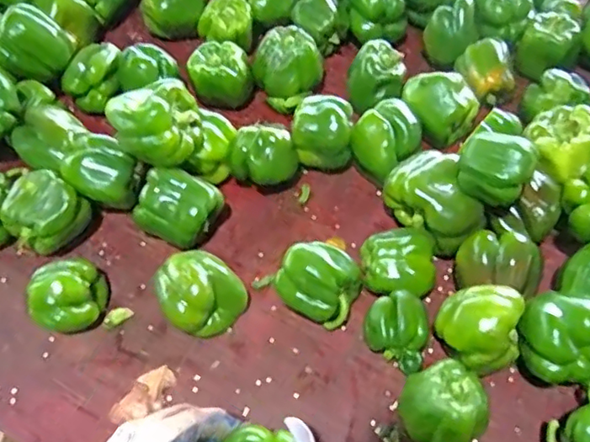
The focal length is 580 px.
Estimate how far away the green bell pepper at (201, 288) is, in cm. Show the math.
Edges: (165, 259), (232, 326)
Actual size ≈ 9.3 cm
Size in pixels = √((232 − 165)² + (326 − 259)²) = 95 px
Depth = focal length × actual size / size in pixels = 580 × 9.3 / 95 = 56.8 cm
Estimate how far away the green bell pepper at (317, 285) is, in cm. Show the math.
Edges: (281, 260), (356, 298)
Actual size ≈ 8.2 cm
Size in pixels = √((356 − 281)² + (298 − 260)²) = 84 px
Depth = focal length × actual size / size in pixels = 580 × 8.2 / 84 = 56.6 cm
